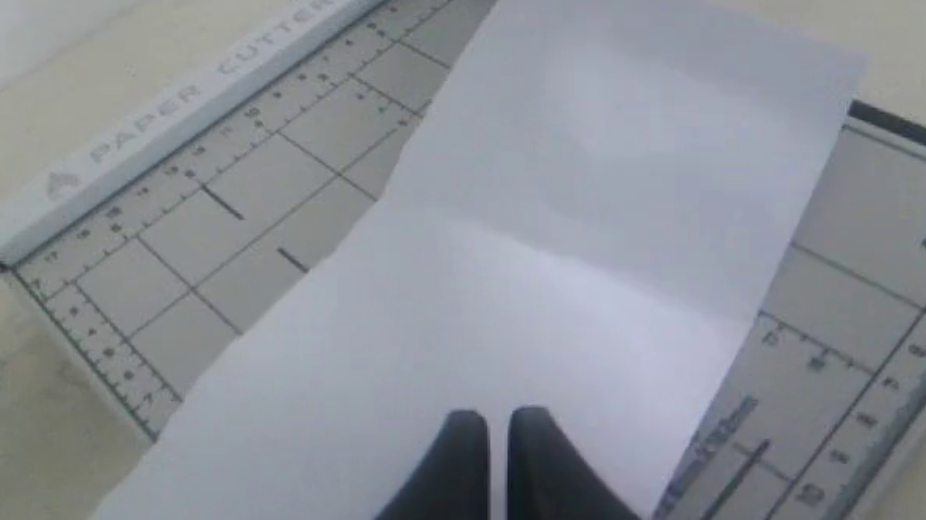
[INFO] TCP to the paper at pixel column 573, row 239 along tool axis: 3.0 inches
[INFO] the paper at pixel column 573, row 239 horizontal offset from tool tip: 0.9 inches right
